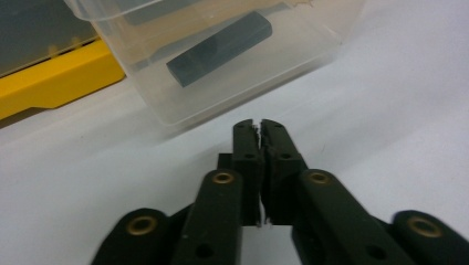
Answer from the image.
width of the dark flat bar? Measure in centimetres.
1.6
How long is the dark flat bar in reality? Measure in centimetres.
6.1
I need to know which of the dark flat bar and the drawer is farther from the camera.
drawer
